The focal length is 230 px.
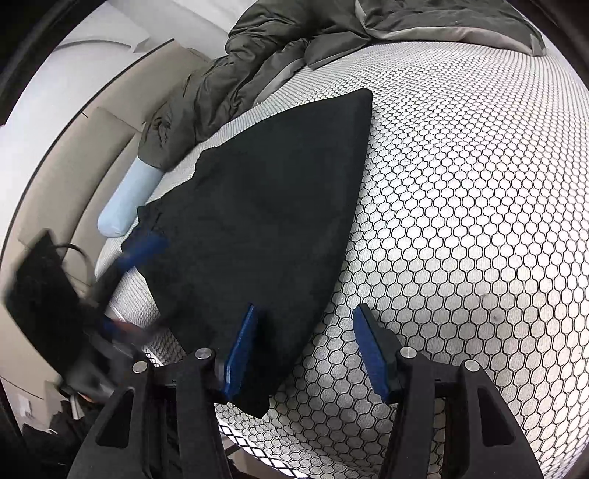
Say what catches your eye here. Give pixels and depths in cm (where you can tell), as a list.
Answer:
- light blue roll-shaped pillow [124,206]: 65.7 cm
- black pants [265,206]: 20.4 cm
- bed [478,184]: 12.3 cm
- crumpled olive-grey duvet [265,55]

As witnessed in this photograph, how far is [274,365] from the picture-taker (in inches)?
5.29

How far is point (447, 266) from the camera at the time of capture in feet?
0.39

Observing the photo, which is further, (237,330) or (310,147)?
(310,147)

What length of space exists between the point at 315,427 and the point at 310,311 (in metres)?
0.08

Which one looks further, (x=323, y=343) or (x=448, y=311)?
(x=323, y=343)

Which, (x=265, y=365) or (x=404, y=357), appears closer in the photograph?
(x=404, y=357)

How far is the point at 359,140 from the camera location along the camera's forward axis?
0.18 meters

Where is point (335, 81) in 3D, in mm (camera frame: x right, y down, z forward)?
(62, -310, 323)

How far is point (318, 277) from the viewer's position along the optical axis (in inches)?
5.91

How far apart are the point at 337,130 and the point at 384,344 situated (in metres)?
0.19

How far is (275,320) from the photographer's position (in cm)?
14.8

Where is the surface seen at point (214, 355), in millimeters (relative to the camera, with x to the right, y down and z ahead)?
(-33, 40, 75)

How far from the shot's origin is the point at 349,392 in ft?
0.38

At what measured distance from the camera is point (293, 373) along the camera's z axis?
14.0 cm

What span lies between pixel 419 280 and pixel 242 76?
2.174 feet

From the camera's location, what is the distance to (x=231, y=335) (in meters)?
0.09

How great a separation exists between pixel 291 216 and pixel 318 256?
0.05m
